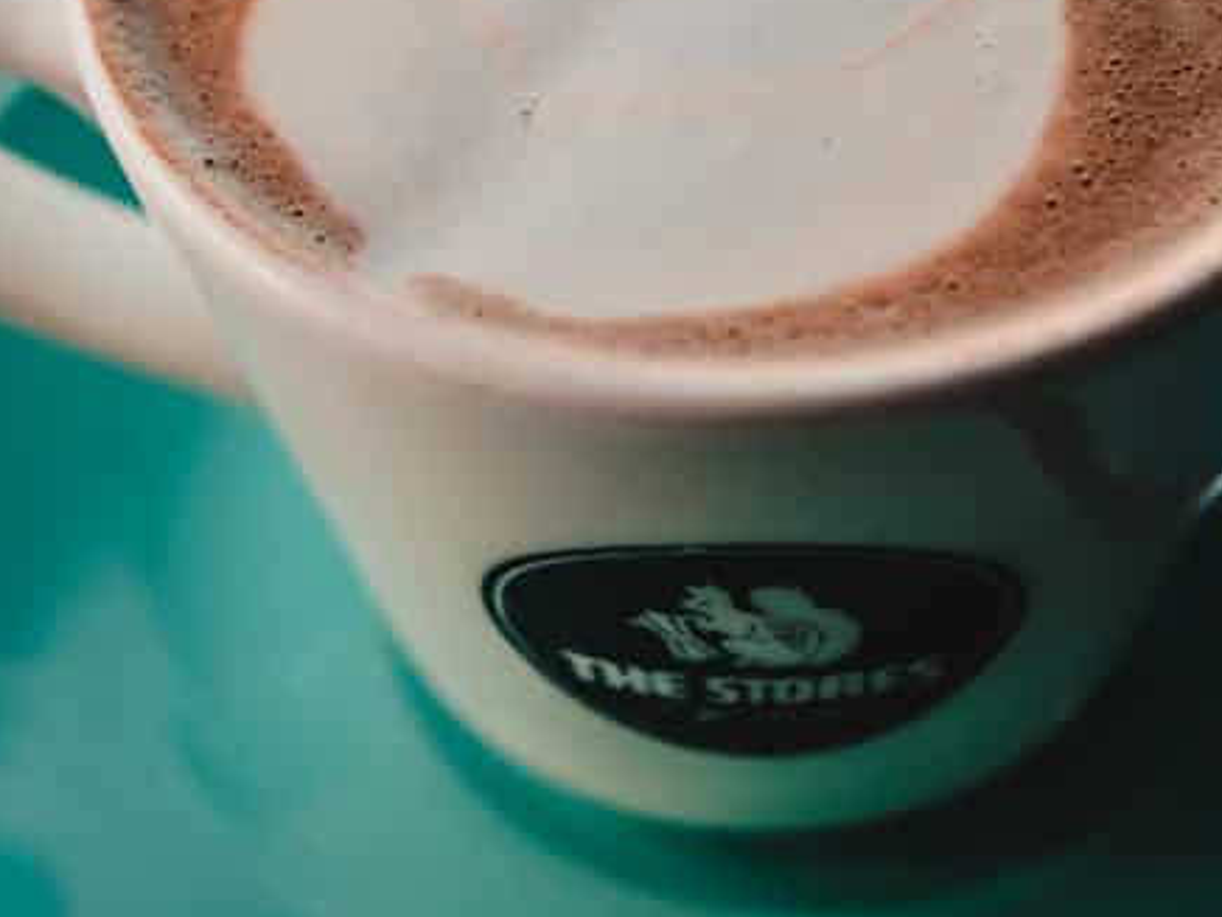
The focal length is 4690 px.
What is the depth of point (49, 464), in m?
0.381
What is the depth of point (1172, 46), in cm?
34.8
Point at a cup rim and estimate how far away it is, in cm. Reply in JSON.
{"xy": [752, 363], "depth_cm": 32.0}
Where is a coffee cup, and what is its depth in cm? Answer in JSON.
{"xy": [704, 105], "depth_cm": 34.5}
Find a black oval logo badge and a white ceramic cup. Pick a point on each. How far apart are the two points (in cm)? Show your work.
Black oval logo badge: at (758, 637), depth ≈ 33.5 cm
White ceramic cup: at (637, 469), depth ≈ 32.0 cm
Difference across the image ≈ 1.7 cm
Depth difference = 33.5 − 32.0 = 1.5 cm
Total distance = √(difference across the image² + depth difference²) = √(1.7² + 1.5²) = 2.3 cm
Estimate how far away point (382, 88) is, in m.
0.349
